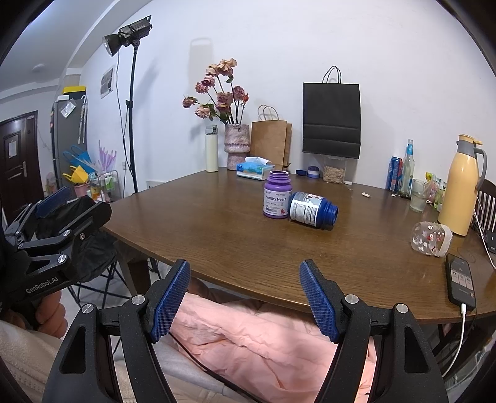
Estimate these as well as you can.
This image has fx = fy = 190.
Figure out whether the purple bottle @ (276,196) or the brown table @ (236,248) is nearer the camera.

the brown table

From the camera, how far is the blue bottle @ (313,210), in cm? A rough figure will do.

roughly 36 cm

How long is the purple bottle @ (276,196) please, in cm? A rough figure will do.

roughly 11 cm

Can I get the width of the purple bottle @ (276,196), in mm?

roughly 60 mm

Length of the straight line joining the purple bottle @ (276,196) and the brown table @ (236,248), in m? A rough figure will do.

roughly 0.15 m

